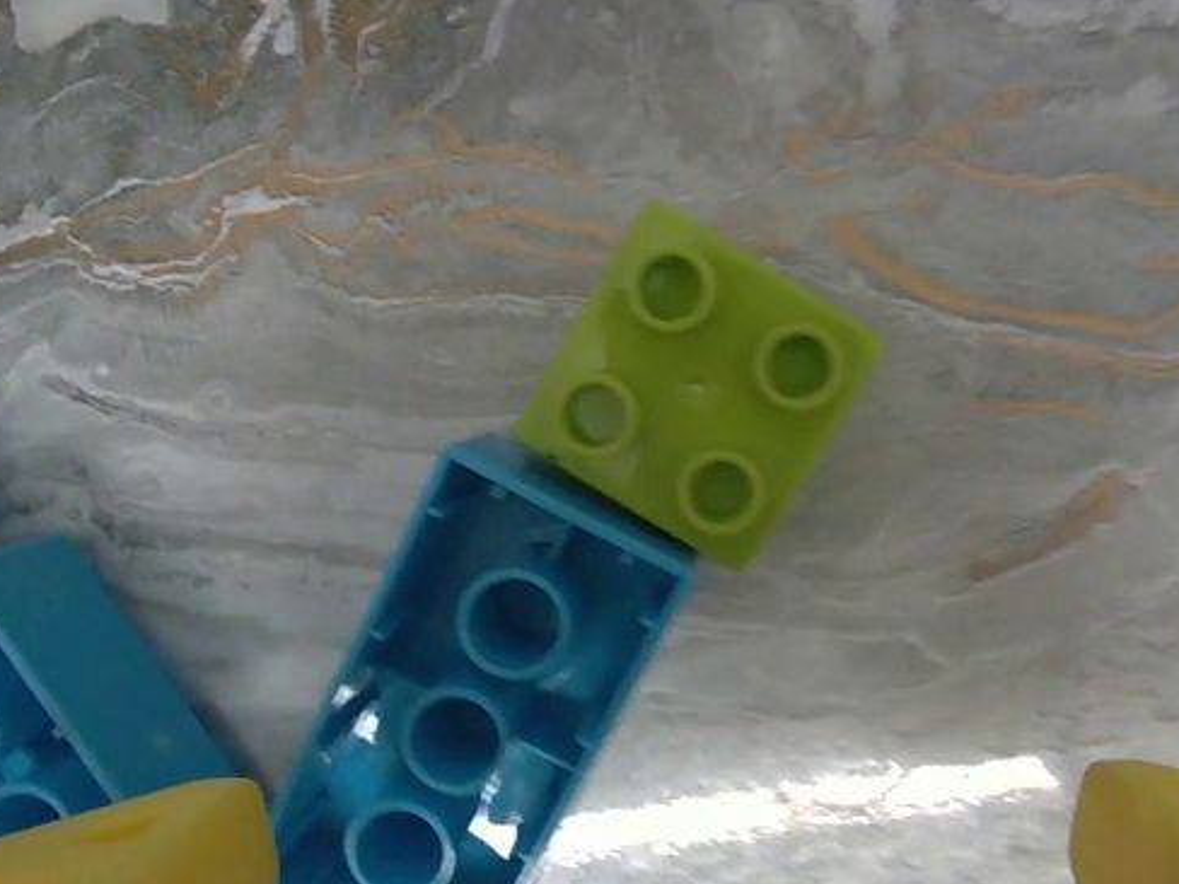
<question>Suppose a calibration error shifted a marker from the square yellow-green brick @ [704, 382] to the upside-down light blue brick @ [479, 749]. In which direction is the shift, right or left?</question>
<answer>left</answer>
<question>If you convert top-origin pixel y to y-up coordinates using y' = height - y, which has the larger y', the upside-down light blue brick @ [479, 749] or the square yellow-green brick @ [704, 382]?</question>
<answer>the square yellow-green brick</answer>
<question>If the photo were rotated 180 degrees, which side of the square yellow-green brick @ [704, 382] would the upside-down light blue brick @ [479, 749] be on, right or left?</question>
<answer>right</answer>
